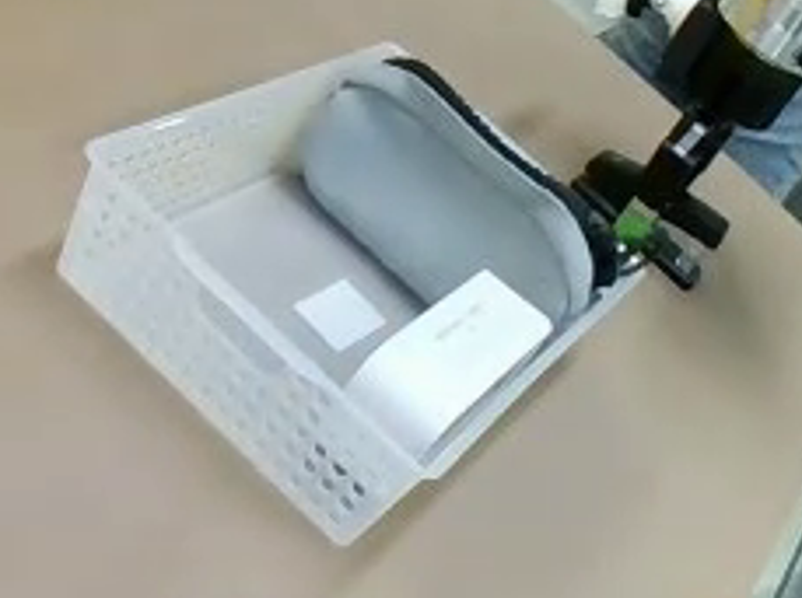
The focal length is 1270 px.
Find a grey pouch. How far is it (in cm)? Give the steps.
Location: (408, 166)
Edges: (330, 102), (574, 312)
Apparent size = √((574 - 330)² + (312 - 102)²) = 322 px
Physical size ≈ 18.1 cm
Depth = focal length × physical size / apparent size = 1270 × 18.1 / 322 = 71.4 cm
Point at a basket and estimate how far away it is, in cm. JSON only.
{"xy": [176, 305], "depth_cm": 56.0}
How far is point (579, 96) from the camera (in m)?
1.050
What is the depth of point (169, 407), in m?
0.579
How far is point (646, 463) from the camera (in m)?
0.747
